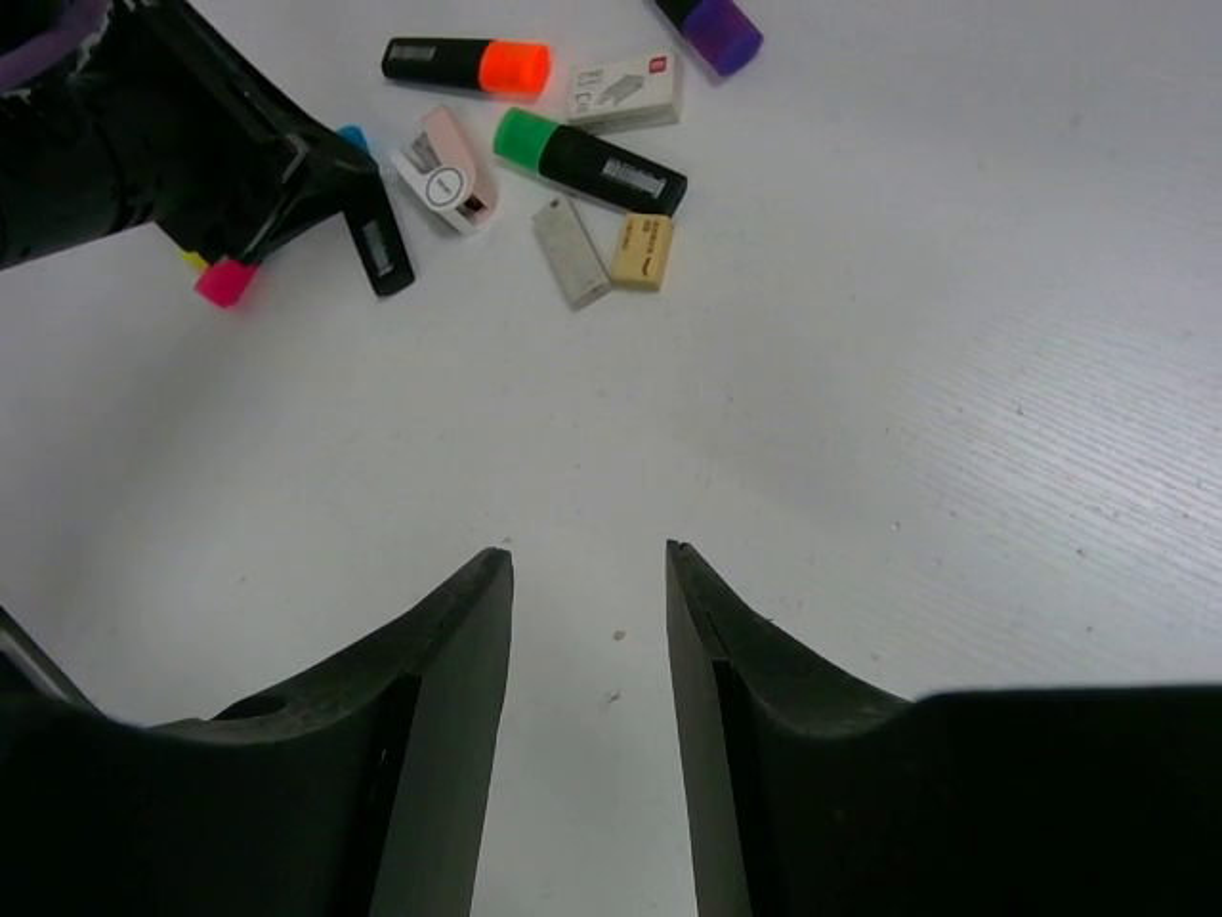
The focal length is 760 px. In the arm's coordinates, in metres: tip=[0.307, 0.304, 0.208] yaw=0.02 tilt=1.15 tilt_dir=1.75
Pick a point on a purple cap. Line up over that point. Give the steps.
Purple cap: pixel (718, 29)
Going straight down, the gripper lands at: (753, 608)
Gap right in the image ≈ 0.006 m, after correcting for the viewing angle (in raw pixels, the point is left of the landing spot)
Gap up in the image ≈ 0.261 m
Image right, in the arm's axes = (cos(yaw), sin(yaw)) = (cos(0.02), sin(0.02)) = (1.000, 0.020)
Image up, in the arm's axes = (-sin(yaw), cos(yaw)) = (-0.020, 1.000)
Move = gap right × image right + gap up × image up = 0.006 × (1.000, 0.020) + 0.261 × (-0.020, 1.000) = (0.001, 0.261) m
Goal = tip + move = (0.307, 0.304) + (0.001, 0.261) = (0.308, 0.565) m
Length of the move = √(0.001² + 0.261²) = 0.261 m
Lined up before the move (within 0.02 m)? 0.261 ≥ 0.02, so no
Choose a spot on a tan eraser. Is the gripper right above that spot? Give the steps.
Tan eraser: pixel (642, 253)
Going straight down, the gripper lands at: (753, 608)
Gap right in the image ≈ -0.037 m
Gap up in the image ≈ 0.160 m
Image right, in the arm's axes = (cos(yaw), sin(yaw)) = (cos(0.02), sin(0.02)) = (1.000, 0.020)
Image up, in the arm's axes = (-sin(yaw), cos(yaw)) = (-0.020, 1.000)
Move = gap right × image right + gap up × image up = -0.037 × (1.000, 0.020) + 0.160 × (-0.020, 1.000) = (-0.040, 0.159) m
Goal = tip + move = (0.307, 0.304) + (-0.040, 0.159) = (0.267, 0.463) m
Length of the move = √((-0.040)² + 0.159²) = 0.164 m
Lined up (within 0.02 m)? 0.164 ≥ 0.02, so no
